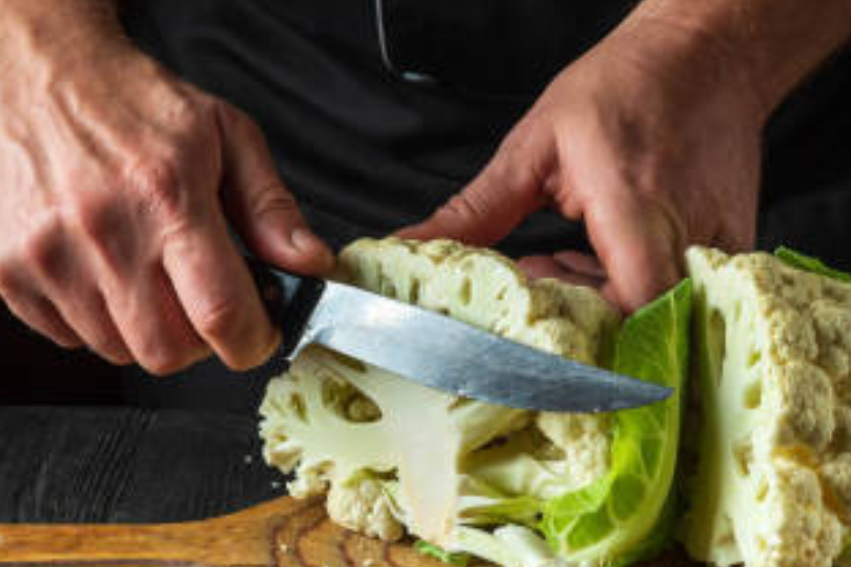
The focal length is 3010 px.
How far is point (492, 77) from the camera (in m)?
1.410
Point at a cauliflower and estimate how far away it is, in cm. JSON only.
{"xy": [489, 445], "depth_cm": 116.6}
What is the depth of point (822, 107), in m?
1.443
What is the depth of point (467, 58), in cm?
140.4
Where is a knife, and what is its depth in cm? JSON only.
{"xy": [437, 350], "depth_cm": 113.0}
